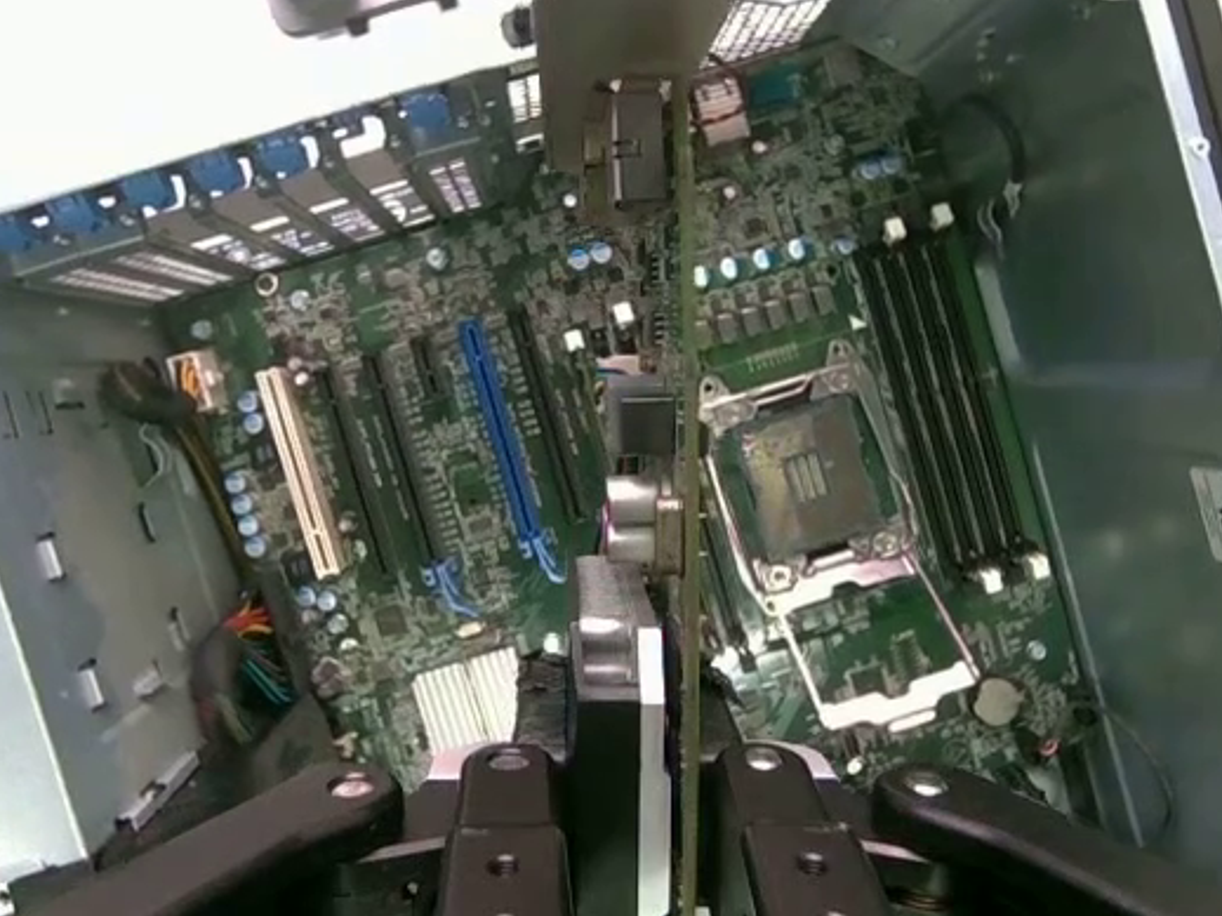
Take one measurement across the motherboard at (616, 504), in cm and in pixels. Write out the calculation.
Real span: about 30.8 cm
Opposite edges: (290, 617), (998, 372)
Span in pixels = sqrt((998 - 290)^2 + (617 - 372)^2) = 749 px
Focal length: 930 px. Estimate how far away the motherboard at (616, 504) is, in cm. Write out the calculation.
Depth = focal length * real span / span in pixels = 930 * 30.8 / 749 = 38.2 cm
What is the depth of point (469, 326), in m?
0.370
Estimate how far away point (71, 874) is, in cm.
23.6
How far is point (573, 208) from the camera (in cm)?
37.8
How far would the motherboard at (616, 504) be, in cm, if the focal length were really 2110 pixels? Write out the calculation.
Depth = focal length * real span / span in pixels = 2110 * 30.8 / 749 = 86.8 cm
